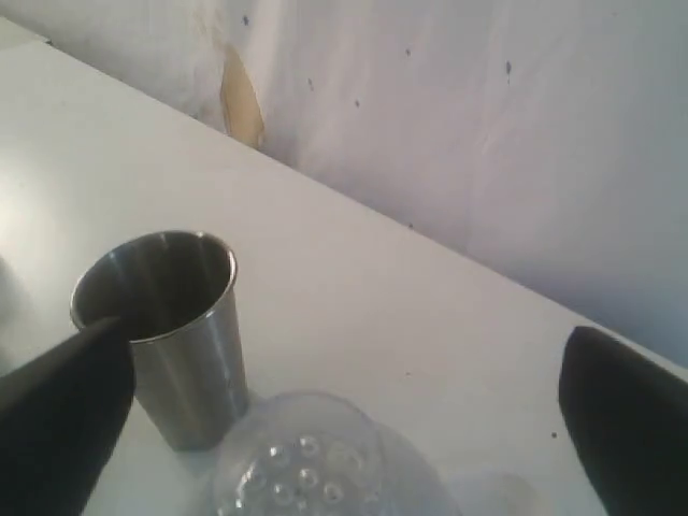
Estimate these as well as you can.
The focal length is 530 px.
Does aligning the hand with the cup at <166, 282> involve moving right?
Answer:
No
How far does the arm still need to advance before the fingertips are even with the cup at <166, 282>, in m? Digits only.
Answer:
0.211
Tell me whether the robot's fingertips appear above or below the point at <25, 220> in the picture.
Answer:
Below
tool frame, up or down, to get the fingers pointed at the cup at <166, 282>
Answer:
down
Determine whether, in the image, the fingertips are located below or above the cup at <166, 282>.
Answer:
Below
